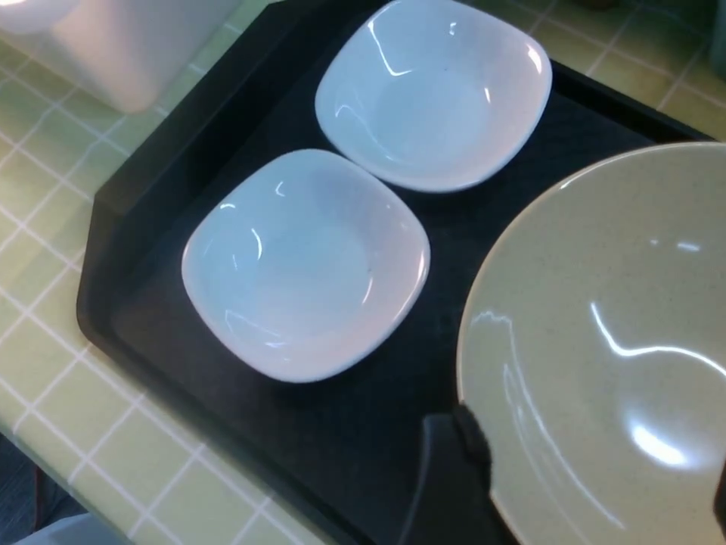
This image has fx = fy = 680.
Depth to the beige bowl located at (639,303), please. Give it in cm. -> 34.9 cm.
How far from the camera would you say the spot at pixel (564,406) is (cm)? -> 33.4 cm.
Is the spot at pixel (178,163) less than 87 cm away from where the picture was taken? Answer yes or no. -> Yes.
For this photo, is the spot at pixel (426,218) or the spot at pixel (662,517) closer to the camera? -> The spot at pixel (662,517).
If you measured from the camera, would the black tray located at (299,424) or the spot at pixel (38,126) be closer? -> The black tray located at (299,424).
